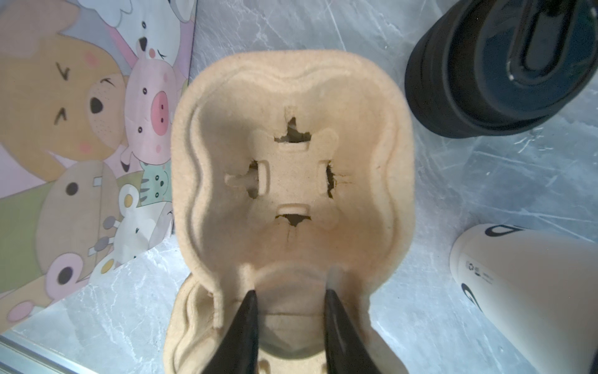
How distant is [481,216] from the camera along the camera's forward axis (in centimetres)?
17.6

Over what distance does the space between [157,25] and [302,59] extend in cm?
11.5

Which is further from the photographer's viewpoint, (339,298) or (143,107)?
(143,107)

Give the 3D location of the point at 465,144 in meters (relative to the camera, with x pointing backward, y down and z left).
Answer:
(-0.172, -0.028, -0.143)

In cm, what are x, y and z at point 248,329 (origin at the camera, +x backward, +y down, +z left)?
(-7.0, 4.7, 1.4)

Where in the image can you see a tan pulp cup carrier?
[291,162]

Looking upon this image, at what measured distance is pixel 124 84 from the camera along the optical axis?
12.0 centimetres

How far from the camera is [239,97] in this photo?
99 millimetres

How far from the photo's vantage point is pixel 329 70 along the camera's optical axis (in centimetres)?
8.9

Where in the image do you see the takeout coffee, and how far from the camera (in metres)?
[524, 291], 0.113 metres

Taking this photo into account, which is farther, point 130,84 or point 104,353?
point 104,353

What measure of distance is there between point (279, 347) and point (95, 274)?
12.0 centimetres

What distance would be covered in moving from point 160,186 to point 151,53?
0.289 ft

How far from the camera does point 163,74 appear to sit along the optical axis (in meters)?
0.151

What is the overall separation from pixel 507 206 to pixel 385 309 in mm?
131

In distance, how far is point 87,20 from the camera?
9.5 cm

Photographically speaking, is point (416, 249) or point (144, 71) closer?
point (144, 71)

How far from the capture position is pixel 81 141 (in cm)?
10.2

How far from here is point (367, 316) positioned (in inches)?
3.42
